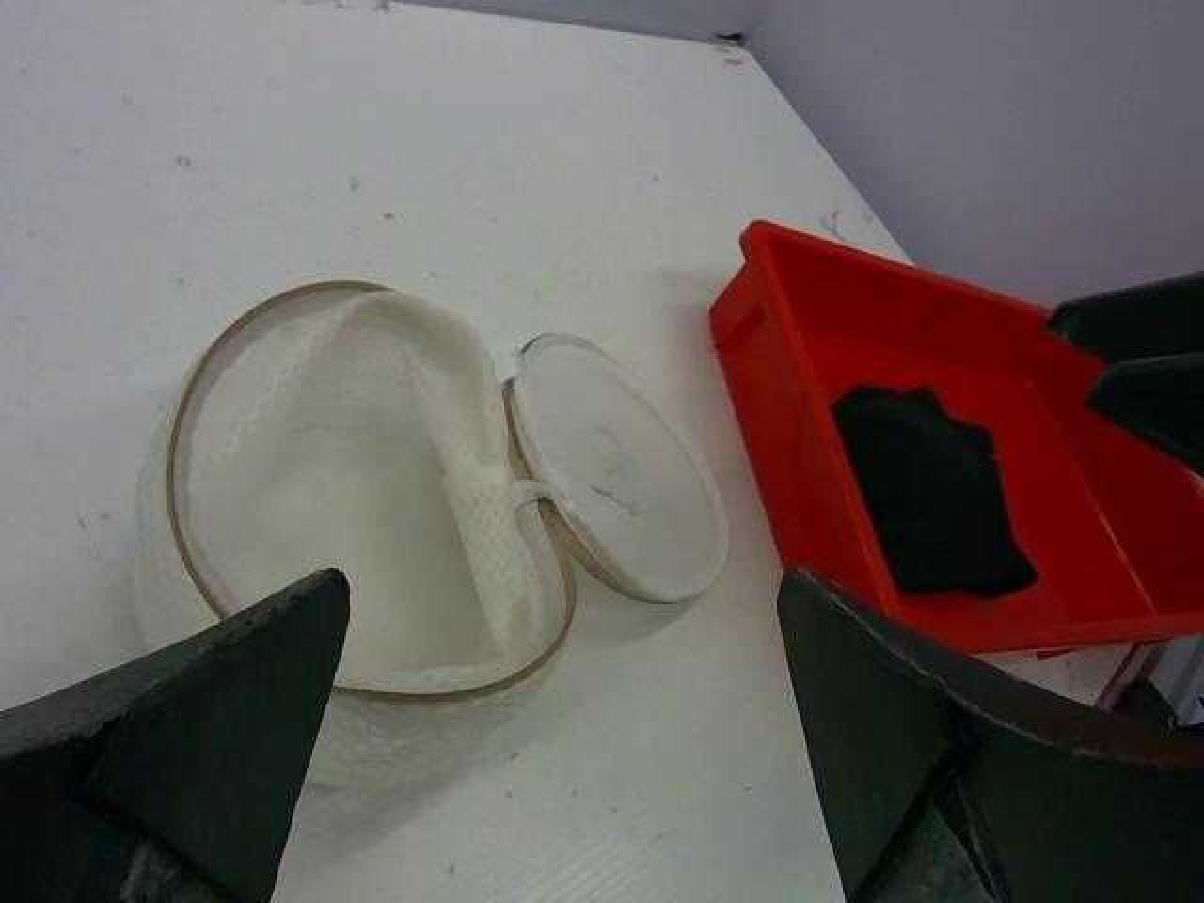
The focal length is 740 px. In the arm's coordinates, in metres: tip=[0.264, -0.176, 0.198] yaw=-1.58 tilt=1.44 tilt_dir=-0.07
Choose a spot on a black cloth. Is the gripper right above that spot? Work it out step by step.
Black cloth: pixel (926, 469)
Spot straight below the gripper: (461, 683)
Offset right in the picture ≈ 0.306 m
Offset up in the picture ≈ 0.194 m
Picture right, in the arm's axes = (cos(yaw), sin(yaw)) = (cos(-1.58), sin(-1.58)) = (-0.009, -1.000)
Picture up, in the arm's axes = (-sin(yaw), cos(yaw)) = (1.000, -0.009)
Move = offset right * picture right + offset up * picture up = 0.306 * (-0.009, -1.000) + 0.194 * (1.000, -0.009) = (0.191, -0.308) m
Target = tip + move = (0.264, -0.176) + (0.191, -0.308) = (0.455, -0.484) m
Distance to move = sqrt(0.191^2 + (-0.308)^2) = 0.362 m
Lined up (within 0.02 m)? 0.362 >= 0.02, so no
